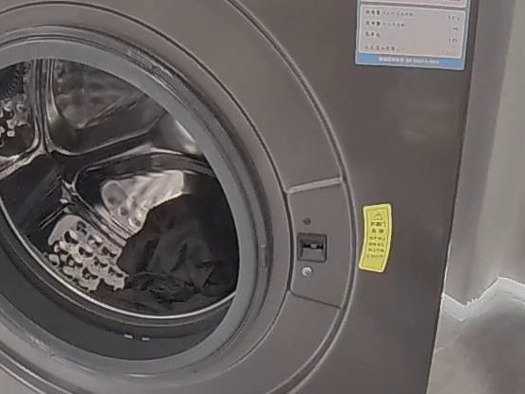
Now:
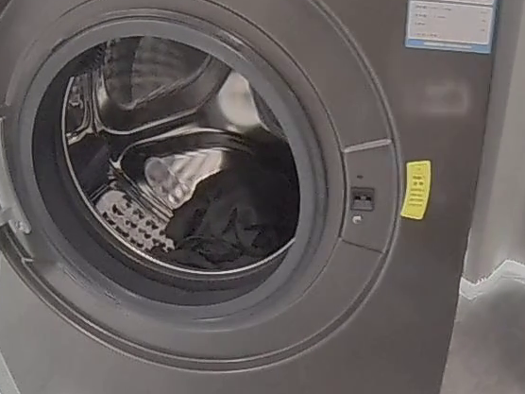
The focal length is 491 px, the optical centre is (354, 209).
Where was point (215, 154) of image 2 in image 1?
[177, 176]
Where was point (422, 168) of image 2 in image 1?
[381, 212]
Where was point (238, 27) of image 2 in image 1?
[155, 45]
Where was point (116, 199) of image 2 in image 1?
[70, 226]
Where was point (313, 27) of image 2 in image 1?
[241, 42]
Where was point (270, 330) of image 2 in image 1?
[219, 387]
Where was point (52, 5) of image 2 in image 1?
out of view
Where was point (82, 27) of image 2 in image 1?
out of view
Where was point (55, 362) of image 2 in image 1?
out of view
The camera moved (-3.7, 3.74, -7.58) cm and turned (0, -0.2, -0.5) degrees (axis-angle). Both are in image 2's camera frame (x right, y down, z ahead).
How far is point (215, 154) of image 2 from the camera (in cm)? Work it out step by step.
Same point in image 1: (177, 176)
Lens distortion: too large to triangulate
Depth by eye ≈ 72.6 cm
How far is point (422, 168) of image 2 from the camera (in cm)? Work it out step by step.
Same point in image 1: (381, 212)
Lens distortion: small
Corrected for the turn = (381, 212) rotated by (0, 0.2, 0.5) degrees = (383, 212)
Shift in y = 212 - 168 = 44 px
Pixels from centre = 212 - 209 = 3 px
Depth = (focal length · move down - pixels from centre · move ahead) / shift = (491 · 3.74 - 3 · (-7.58)) / 44 = (1836.34 - (-22.74)) / 44 = 1859.08 / 44 = 42.3 cm
